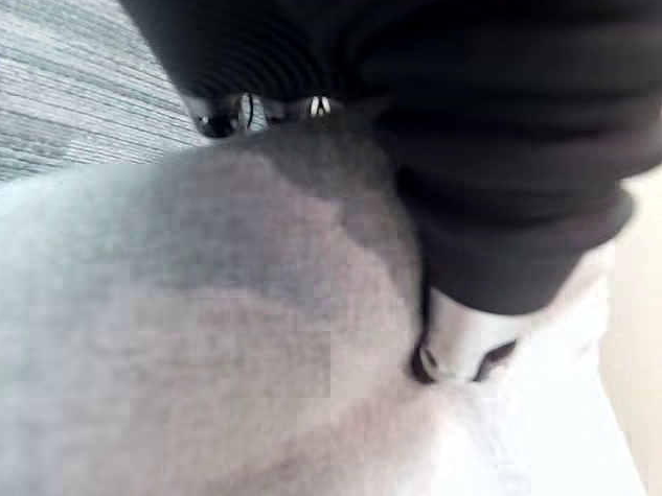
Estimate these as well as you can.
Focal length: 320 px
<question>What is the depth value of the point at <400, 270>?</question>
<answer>7.3 cm</answer>
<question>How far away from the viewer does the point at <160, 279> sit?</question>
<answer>5.5 cm</answer>
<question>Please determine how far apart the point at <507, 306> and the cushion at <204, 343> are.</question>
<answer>6.1 cm</answer>
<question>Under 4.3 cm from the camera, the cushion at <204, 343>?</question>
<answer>no</answer>
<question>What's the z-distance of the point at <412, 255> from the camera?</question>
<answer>7.3 cm</answer>
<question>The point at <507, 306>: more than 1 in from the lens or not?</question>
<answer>yes</answer>
